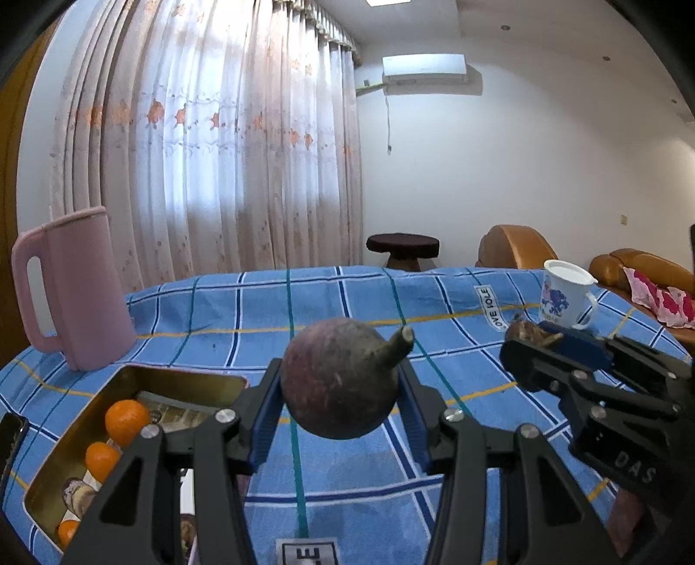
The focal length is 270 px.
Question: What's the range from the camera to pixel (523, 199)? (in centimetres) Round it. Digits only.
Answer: 190

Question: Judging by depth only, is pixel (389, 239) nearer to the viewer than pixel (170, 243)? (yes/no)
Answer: No

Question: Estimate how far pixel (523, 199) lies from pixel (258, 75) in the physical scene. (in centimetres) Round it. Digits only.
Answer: 233

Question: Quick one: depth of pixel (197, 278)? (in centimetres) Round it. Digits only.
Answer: 40

